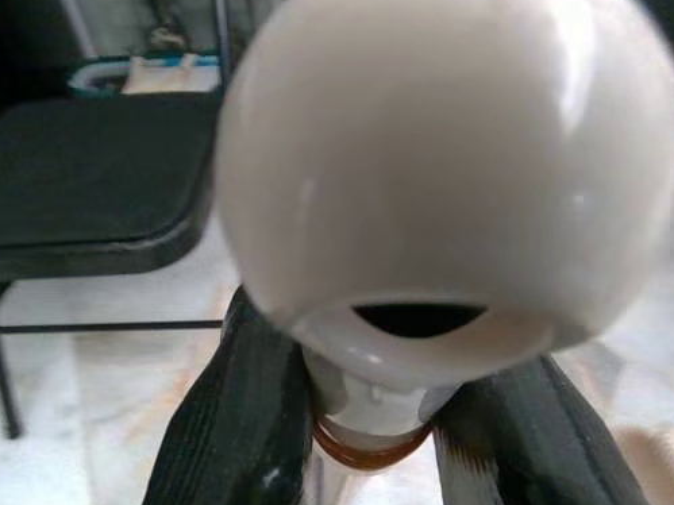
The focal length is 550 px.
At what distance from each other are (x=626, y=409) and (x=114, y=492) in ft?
2.653

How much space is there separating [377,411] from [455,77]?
0.042m

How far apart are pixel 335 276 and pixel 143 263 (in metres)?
0.590

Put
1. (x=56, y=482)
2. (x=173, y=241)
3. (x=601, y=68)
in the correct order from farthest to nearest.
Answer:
(x=56, y=482), (x=173, y=241), (x=601, y=68)

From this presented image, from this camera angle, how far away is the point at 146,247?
0.607 meters

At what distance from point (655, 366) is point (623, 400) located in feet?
0.313

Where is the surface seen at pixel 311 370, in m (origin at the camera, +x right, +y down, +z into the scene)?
(-0.003, 0.015, 0.070)

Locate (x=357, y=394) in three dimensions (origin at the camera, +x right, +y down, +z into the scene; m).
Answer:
(0.003, 0.018, 0.069)

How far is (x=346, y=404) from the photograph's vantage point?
0.237ft

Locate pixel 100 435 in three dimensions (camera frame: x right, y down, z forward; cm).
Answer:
(-39.0, 30.3, 89.3)

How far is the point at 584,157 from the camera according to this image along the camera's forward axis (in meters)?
0.053

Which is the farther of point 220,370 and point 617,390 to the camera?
point 617,390

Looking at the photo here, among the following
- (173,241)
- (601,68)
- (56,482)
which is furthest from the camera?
(56,482)

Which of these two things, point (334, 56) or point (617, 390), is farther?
point (617, 390)

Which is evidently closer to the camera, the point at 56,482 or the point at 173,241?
the point at 173,241

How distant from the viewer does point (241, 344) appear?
0.069m

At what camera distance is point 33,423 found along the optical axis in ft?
2.992

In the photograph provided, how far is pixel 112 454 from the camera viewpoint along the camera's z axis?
870 mm

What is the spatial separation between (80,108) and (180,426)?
920 mm

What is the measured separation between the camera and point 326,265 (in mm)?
62

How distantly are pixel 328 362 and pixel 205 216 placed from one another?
65.0cm

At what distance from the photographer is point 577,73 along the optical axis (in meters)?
0.052

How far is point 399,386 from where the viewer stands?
65 millimetres
